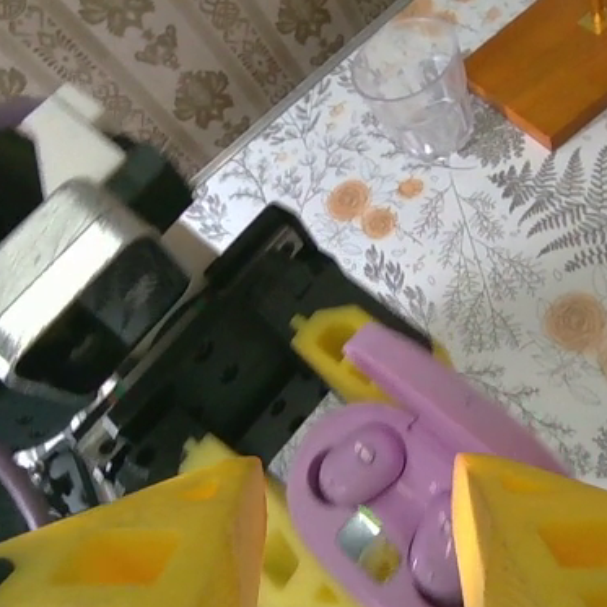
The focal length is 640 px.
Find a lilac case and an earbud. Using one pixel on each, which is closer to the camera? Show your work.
Lilac case: pixel (441, 419), depth ≈ 12.2 cm
Earbud: pixel (363, 464), depth ≈ 15.0 cm
Comparison: 12.2 < 15.0
Closer: lilac case
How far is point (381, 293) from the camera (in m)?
0.487
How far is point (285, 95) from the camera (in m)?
0.725
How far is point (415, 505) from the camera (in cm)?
14.7
